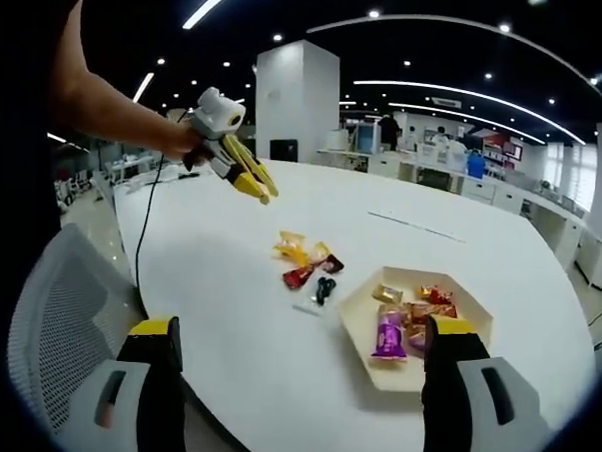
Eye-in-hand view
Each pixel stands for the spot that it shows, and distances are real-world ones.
point-to-point distance point (151, 306)–point (451, 242): 63.1 centimetres
measured depth of point (151, 306): 24.1 centimetres
point (451, 242) range from camera: 42.5 centimetres
closer: point (192, 180) or point (356, 312): point (356, 312)
camera depth of point (281, 305): 27.1 centimetres
